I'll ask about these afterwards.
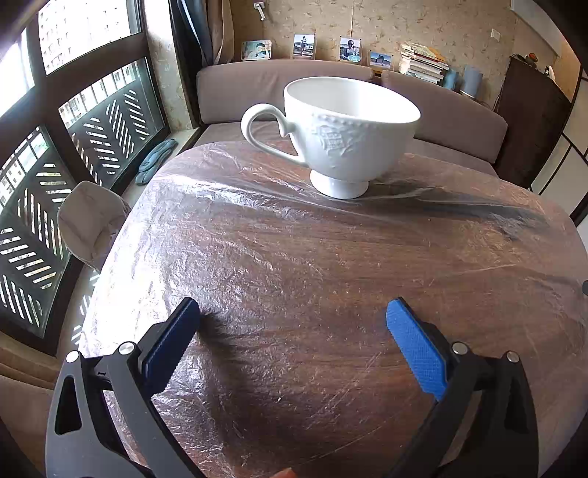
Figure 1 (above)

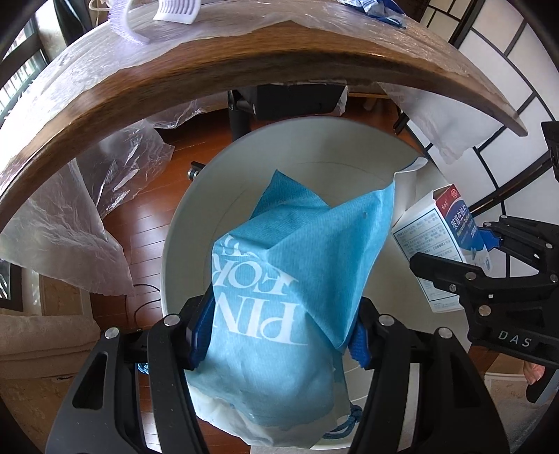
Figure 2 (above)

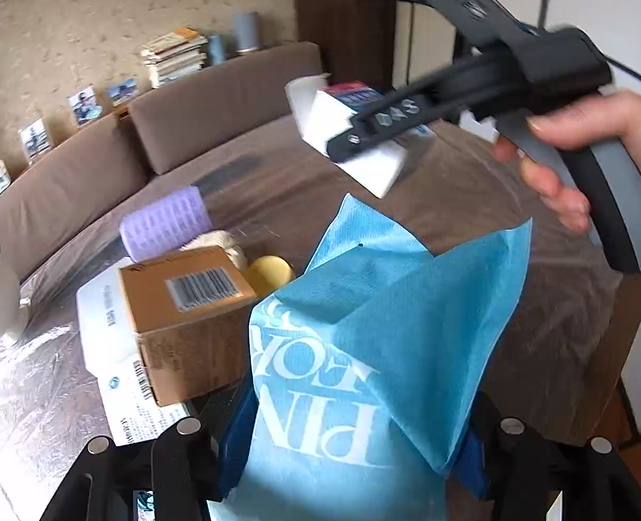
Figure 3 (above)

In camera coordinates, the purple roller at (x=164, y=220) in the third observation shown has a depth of 22.0 cm.
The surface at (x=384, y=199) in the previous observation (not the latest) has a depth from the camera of 8.6 cm.
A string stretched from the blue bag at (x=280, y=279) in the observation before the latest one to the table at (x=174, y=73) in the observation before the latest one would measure 8.0 cm.
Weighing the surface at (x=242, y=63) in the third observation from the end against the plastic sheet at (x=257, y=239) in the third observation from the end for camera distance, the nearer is the plastic sheet at (x=257, y=239) in the third observation from the end.
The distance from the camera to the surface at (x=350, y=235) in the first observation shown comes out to 13.7 cm.
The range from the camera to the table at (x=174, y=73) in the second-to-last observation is 4.4 cm.
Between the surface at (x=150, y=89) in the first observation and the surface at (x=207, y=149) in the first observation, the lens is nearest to the surface at (x=207, y=149) in the first observation.
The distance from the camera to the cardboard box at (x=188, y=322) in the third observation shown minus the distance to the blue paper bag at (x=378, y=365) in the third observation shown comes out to 4.2 cm.
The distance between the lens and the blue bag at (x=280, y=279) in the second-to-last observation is 8.1 cm.
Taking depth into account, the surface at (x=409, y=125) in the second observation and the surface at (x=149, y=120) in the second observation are 137.9 cm apart.
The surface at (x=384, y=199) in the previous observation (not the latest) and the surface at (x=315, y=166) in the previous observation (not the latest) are 10.1 cm apart.
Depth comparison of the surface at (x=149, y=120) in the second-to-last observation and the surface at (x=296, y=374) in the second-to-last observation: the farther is the surface at (x=149, y=120) in the second-to-last observation.
